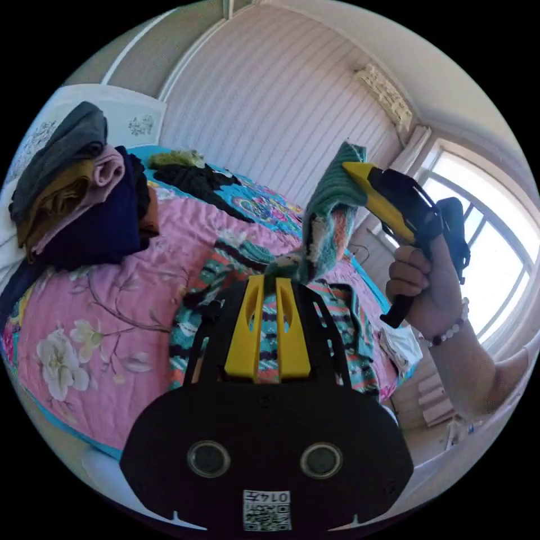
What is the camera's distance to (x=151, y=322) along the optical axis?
0.875 ft

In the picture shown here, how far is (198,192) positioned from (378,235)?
245.3cm

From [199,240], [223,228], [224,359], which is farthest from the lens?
[223,228]

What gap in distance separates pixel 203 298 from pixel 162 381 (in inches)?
8.14

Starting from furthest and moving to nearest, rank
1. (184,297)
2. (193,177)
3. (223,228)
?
(193,177) > (223,228) > (184,297)

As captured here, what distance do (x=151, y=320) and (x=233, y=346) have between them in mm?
313

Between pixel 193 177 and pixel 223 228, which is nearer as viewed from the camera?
pixel 223 228

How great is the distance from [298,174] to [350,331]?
205.4 cm

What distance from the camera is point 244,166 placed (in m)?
1.70

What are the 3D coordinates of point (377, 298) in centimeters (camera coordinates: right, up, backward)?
(88.6, -19.4, -115.6)

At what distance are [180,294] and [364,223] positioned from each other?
2686mm

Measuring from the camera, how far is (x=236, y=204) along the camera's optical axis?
0.97 meters

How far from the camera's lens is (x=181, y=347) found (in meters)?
0.26

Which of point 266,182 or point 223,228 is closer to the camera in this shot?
point 223,228

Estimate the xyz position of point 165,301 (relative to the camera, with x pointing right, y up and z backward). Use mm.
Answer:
(-244, -58, -315)

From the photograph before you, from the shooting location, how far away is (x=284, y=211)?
1.45 m

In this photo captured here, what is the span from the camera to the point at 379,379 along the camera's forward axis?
500 millimetres

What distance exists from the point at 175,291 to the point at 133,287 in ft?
0.35

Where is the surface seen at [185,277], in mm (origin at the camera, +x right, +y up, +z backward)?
(-232, -5, -394)

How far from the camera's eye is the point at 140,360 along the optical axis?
0.21 metres

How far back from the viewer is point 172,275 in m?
0.37

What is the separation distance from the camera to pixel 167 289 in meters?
0.34

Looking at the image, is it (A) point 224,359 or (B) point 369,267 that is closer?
(A) point 224,359
